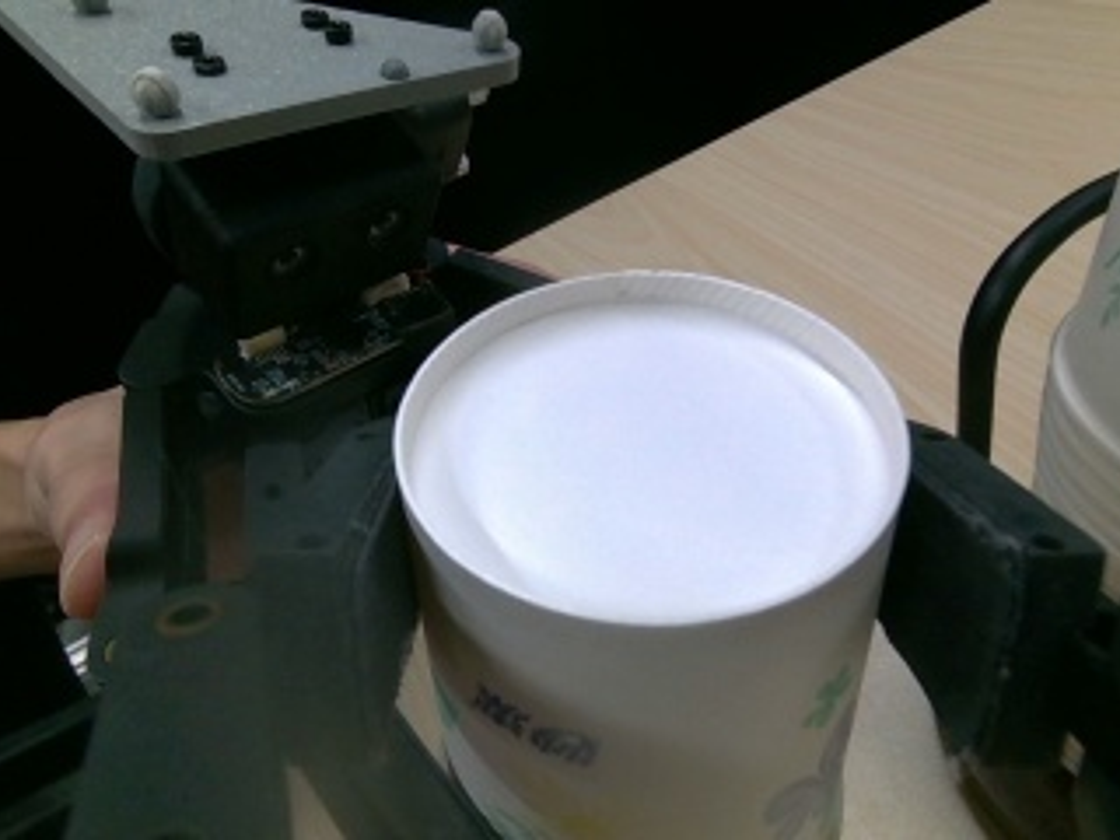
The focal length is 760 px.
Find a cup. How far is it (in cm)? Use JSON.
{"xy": [652, 432], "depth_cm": 8.2}
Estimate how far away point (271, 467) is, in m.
0.130
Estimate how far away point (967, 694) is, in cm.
7.8
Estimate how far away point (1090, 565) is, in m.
0.069
